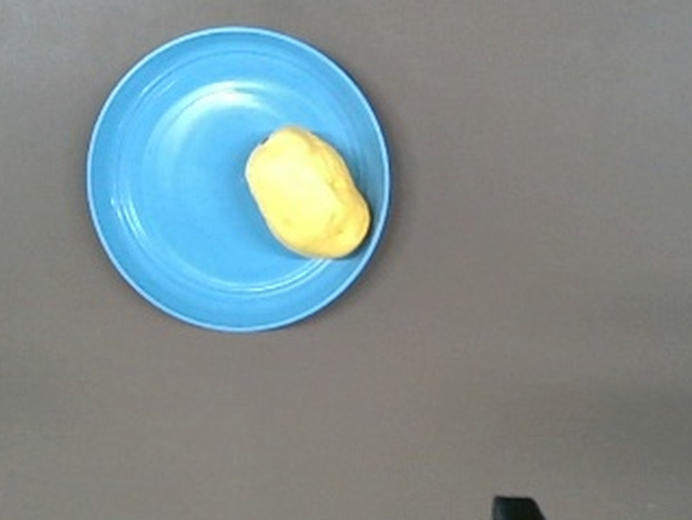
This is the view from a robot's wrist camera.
* **Distance (the surface at (57, 228), the surface at (516, 18)) (mm):** 341
* **camera depth of the surface at (236, 42) (mm):** 538
* **distance between the surface at (599, 265) and the surface at (625, 9) (mm):** 166
* **the surface at (527, 81) → the surface at (306, 440) length (mm):** 286
* **the surface at (306, 440) depth (mm):** 598
* **the surface at (625, 9) camera range (mm):** 536
